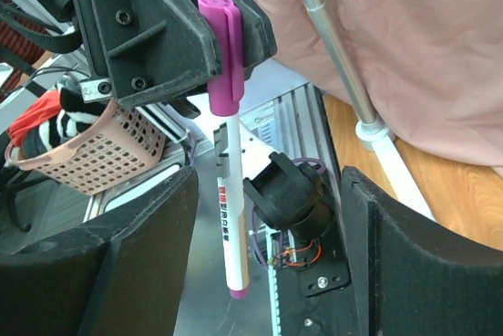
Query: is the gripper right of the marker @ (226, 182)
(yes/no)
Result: yes
